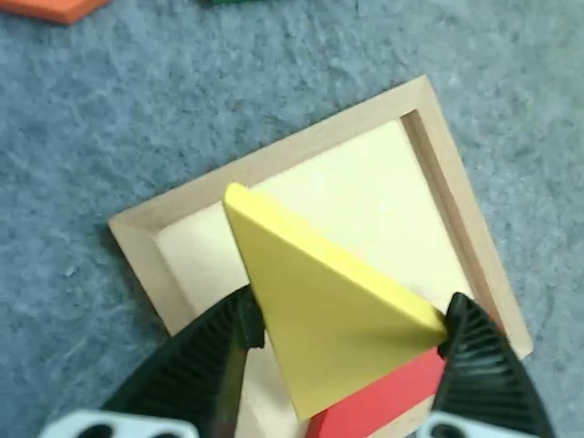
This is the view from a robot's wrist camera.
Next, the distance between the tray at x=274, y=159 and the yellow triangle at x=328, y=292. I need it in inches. 2 in
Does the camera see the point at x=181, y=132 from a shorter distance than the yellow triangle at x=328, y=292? no
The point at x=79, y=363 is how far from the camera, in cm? 13 cm
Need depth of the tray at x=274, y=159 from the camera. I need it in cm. 14 cm
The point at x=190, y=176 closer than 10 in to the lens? yes
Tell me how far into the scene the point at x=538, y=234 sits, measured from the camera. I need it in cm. 18 cm
